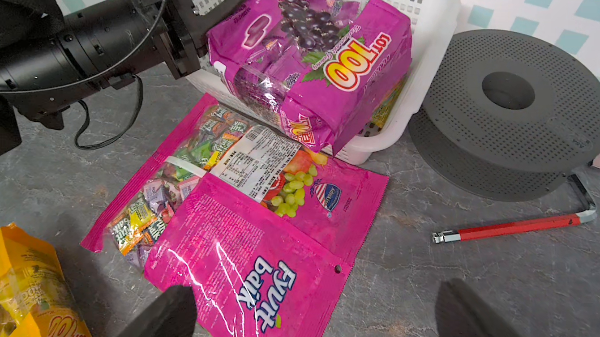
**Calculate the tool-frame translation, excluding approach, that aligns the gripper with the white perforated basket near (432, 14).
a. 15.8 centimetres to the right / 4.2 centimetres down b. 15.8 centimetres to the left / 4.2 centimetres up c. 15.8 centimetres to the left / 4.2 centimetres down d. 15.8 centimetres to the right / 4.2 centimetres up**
d. 15.8 centimetres to the right / 4.2 centimetres up

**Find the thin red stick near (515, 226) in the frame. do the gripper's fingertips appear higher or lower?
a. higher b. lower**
b. lower

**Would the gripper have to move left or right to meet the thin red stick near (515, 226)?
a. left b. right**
b. right

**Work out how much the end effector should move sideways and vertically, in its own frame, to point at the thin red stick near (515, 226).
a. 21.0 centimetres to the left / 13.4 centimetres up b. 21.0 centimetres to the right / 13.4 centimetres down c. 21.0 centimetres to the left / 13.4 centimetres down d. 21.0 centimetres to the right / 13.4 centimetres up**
b. 21.0 centimetres to the right / 13.4 centimetres down

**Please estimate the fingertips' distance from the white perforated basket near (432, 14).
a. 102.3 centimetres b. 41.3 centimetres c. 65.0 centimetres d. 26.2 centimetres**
b. 41.3 centimetres

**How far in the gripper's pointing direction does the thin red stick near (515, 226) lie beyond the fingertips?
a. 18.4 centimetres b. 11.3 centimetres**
a. 18.4 centimetres

